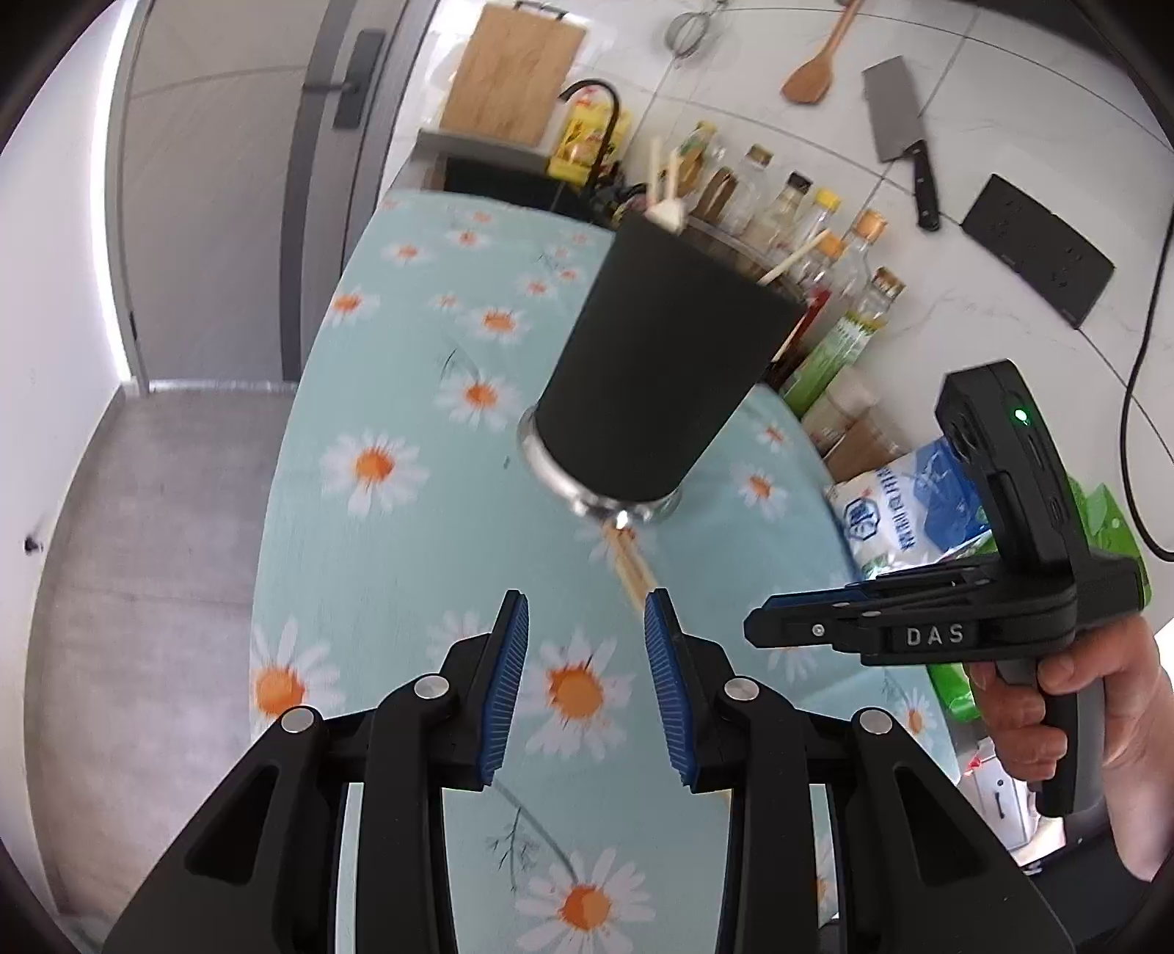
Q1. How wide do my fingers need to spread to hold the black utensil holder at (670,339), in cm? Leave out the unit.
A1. 9.6

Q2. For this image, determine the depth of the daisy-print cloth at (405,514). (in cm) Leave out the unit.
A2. 22.4

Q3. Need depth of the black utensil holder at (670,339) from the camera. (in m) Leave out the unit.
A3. 0.196

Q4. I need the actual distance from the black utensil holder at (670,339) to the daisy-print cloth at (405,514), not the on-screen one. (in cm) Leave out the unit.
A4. 15.9

